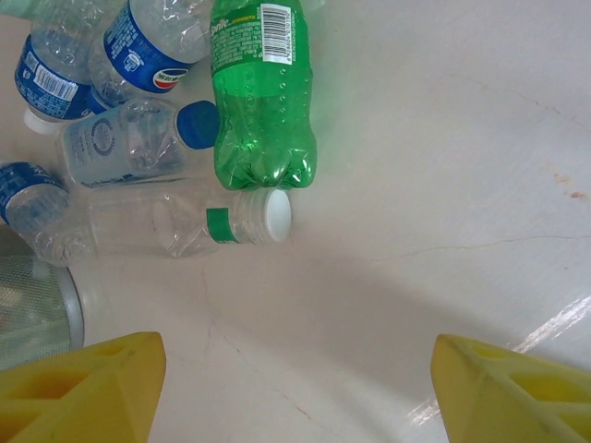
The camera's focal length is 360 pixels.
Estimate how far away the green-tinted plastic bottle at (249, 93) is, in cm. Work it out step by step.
Real size ≈ 5.6 cm
Endpoints: (215, 95), (310, 92)
Size in pixels = sqrt((310 - 215)^2 + (95 - 92)^2) = 95 px
Depth = focal length * real size / size in pixels = 360 * 5.6 / 95 = 21.2 cm
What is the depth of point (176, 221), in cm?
26.1
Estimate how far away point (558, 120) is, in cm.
18.0
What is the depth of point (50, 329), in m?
0.42
